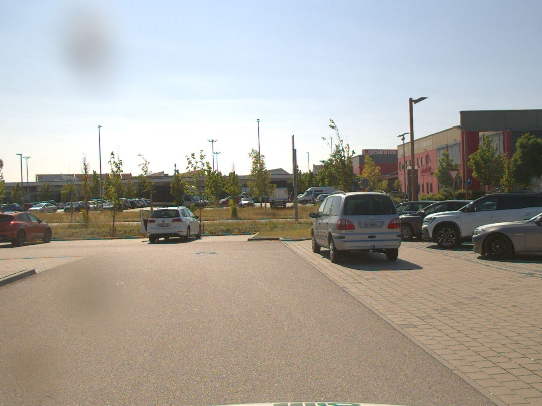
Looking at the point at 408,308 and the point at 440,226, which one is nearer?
the point at 408,308

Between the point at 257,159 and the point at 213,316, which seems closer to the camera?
the point at 213,316

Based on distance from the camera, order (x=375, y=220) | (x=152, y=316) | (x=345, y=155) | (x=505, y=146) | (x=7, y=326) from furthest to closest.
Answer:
(x=505, y=146), (x=345, y=155), (x=375, y=220), (x=152, y=316), (x=7, y=326)

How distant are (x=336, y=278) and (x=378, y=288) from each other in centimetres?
151

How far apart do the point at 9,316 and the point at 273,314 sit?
3.54 m

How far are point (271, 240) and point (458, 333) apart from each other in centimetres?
1647

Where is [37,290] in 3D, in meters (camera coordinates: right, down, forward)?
(-3.96, 1.43, 9.43)

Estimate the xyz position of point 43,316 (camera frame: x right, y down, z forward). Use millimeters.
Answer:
(-2993, 1424, 7317)

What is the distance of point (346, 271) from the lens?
12136mm

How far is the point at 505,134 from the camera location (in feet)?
235

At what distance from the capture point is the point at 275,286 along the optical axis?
996 centimetres

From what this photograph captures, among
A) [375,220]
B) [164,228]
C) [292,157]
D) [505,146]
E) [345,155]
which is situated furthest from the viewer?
[505,146]

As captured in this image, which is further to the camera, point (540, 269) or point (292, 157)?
point (292, 157)

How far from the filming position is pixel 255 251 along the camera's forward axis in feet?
56.6

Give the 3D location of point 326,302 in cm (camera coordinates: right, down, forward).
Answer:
(84, 144, 831)

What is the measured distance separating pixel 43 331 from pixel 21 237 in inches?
787

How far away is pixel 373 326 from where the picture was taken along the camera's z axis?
268 inches

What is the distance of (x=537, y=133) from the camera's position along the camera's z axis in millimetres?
71948

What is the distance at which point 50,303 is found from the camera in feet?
27.4

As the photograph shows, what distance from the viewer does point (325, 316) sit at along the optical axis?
7.37 metres

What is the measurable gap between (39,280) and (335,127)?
24.1m

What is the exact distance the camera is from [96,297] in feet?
29.4

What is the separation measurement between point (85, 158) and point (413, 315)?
1505 inches
